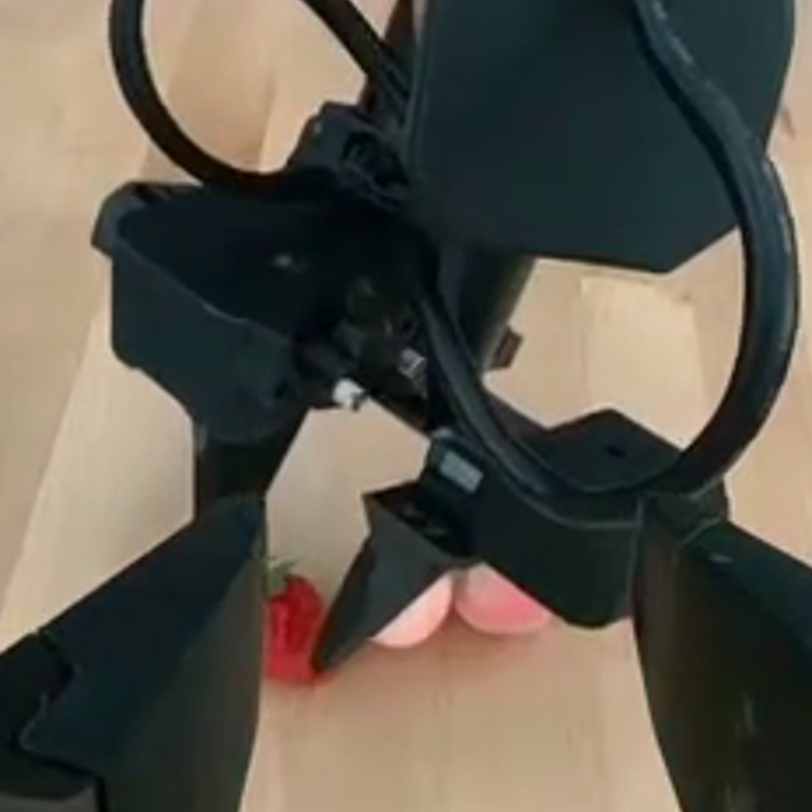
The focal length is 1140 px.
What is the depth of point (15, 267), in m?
0.436
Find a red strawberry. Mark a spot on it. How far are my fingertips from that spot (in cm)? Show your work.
Where the fingertips would meet: pixel (457, 552), depth ≈ 11.0 cm
Red strawberry: pixel (292, 600), depth ≈ 33.6 cm
Forward = object depth - fingertip depth = 33.6 - 11.0 = 22.6 cm
Right of the fingertips ≈ -2.8 cm
Down from the fingertips ≈ 5.4 cm
Distance = sqrt(forward^2 + right^2 + down^2) = sqrt(22.6^2 + (-2.8)^2 + 5.4^2) = 23.4 cm
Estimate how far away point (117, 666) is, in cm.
7.1
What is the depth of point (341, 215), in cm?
25.7
